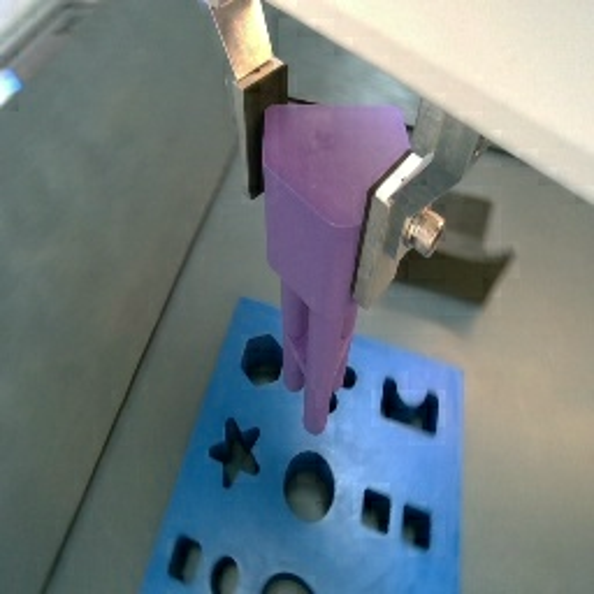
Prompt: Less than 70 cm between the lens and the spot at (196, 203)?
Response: yes

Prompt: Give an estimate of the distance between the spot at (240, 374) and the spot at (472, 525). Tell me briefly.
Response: ~23.9 cm

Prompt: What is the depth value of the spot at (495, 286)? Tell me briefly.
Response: Around 44.7 cm.

